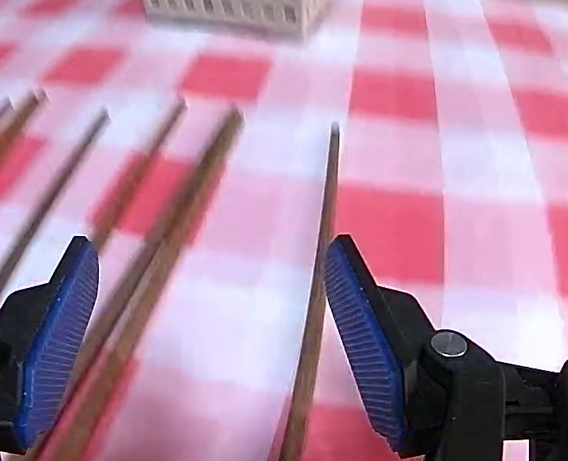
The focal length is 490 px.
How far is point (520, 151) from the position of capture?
0.862 ft

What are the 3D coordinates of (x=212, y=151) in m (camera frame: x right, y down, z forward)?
(-0.038, -0.042, 0.261)

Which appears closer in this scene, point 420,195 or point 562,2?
point 420,195

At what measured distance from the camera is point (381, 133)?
0.274m

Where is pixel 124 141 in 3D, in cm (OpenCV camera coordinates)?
(-9.2, -5.0, 27.0)

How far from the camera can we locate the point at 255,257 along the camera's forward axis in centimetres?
21.8

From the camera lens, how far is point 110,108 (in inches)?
11.53

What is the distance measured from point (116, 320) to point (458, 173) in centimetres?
18.4

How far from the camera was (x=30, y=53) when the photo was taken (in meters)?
0.349

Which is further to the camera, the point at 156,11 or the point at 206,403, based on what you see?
the point at 156,11

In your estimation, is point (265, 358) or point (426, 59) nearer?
point (265, 358)

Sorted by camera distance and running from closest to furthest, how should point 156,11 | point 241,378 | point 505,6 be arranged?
point 241,378
point 156,11
point 505,6

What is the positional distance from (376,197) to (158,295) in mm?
114

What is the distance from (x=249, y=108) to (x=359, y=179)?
0.286ft

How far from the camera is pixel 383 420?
0.279 feet

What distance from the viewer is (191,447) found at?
0.161 metres

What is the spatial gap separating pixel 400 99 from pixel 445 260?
12.5cm

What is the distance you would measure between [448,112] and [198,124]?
0.154 meters

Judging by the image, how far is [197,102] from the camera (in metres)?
0.297

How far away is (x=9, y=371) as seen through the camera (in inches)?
2.85

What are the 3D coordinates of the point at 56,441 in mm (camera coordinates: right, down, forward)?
(-78, 82, 156)

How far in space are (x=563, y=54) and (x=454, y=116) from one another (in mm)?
153

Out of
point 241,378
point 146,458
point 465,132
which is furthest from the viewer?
point 465,132
